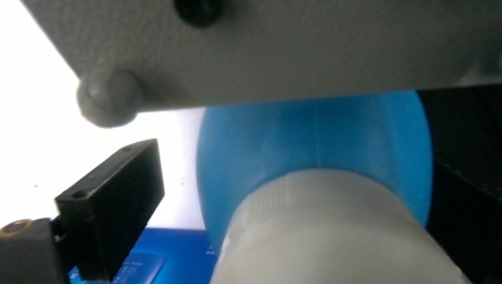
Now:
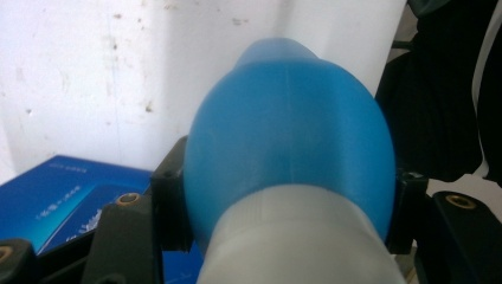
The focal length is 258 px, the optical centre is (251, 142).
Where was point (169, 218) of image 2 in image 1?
on the gripper
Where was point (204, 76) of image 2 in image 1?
[199, 120]
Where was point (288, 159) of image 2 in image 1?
moved
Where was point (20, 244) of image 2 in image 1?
on the gripper
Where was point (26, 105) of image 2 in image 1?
[33, 181]
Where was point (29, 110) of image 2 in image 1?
[36, 185]
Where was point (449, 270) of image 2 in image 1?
on the gripper
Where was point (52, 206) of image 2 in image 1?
out of view
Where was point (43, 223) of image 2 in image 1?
out of view
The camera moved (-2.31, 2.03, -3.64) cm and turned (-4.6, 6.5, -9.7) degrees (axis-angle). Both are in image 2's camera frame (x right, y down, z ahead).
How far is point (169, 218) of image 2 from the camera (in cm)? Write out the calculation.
In image 1: it moves with the camera, so can't triangulate
Depth ~ 8.0 cm
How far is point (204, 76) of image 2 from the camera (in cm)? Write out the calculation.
In image 1: (199, 120)
Lens distortion: small
With the camera's turn undone = (199, 120) rotated by (4.6, -6.5, 9.7) degrees = (174, 87)
Disparity in x = 174 - 204 = -30 px
Pixels from centre = 174 - 251 = -77 px
Depth = (focal length * move right - pixels from centre * move ahead) / disparity = (258 * (-2.31) - (-77) * (-3.64)) / (-30) = (-595.98 - 280.28) / (-30) = -876.26 / (-30) = 29.2 cm
